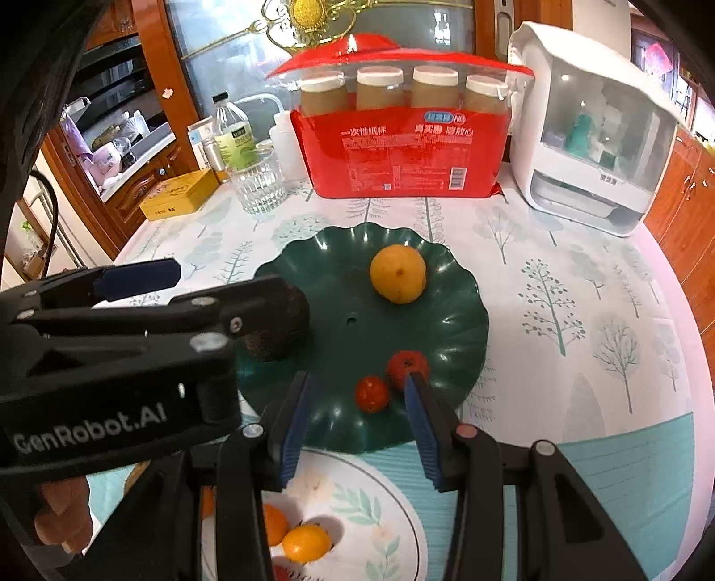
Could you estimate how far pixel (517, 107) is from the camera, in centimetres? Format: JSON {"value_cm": 28.3}
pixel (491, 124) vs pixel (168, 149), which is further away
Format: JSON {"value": "pixel (168, 149)"}
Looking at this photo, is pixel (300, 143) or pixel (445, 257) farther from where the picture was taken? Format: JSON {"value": "pixel (300, 143)"}
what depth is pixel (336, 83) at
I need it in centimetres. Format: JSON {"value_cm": 23.7}
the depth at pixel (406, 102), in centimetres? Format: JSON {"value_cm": 25.5}
